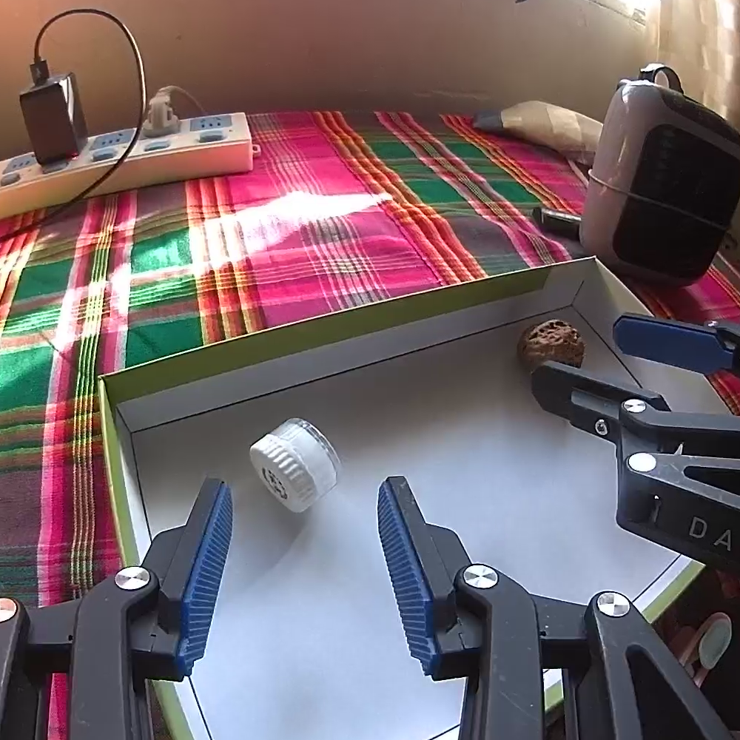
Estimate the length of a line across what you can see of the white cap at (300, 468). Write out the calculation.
True size: about 2.5 cm
Edges: (271, 431), (321, 495)
Apparent size = sqrt((321 - 271)^2 + (495 - 431)^2) = 81 px
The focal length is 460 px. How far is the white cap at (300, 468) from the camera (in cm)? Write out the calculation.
Depth = focal length * true size / apparent size = 460 * 2.5 / 81 = 14.2 cm
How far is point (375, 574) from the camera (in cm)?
13.7
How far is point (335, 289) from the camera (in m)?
0.226
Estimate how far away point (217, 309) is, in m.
0.214
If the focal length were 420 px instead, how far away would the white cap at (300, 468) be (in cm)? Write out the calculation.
Depth = focal length * true size / apparent size = 420 * 2.5 / 81 = 13.0 cm
